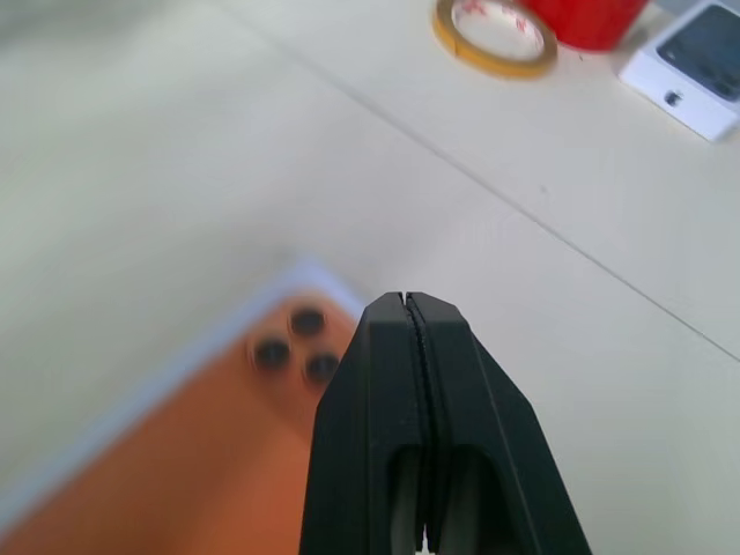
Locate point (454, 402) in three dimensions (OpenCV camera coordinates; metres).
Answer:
(0.013, 0.018, 0.064)

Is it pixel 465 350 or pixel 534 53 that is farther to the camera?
pixel 534 53

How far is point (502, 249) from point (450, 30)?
213 mm

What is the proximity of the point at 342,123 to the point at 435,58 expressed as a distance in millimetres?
115

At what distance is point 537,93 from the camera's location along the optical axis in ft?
1.170

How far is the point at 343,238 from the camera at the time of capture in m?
0.246

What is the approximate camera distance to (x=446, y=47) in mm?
363

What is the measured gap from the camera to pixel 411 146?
11.77 inches

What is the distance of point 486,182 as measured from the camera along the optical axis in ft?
0.970

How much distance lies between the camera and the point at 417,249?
0.254 m

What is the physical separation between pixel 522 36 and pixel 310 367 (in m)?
0.351

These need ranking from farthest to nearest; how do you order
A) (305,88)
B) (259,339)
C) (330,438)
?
(305,88) → (259,339) → (330,438)

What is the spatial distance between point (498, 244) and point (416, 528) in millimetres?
226

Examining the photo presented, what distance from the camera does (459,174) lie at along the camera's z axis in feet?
0.967

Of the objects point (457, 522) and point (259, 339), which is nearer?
point (457, 522)

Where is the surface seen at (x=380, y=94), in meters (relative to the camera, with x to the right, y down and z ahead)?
(0.012, -0.129, 0.321)

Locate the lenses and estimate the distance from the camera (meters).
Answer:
[291, 338], 0.205 meters

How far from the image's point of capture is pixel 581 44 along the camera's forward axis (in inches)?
15.81
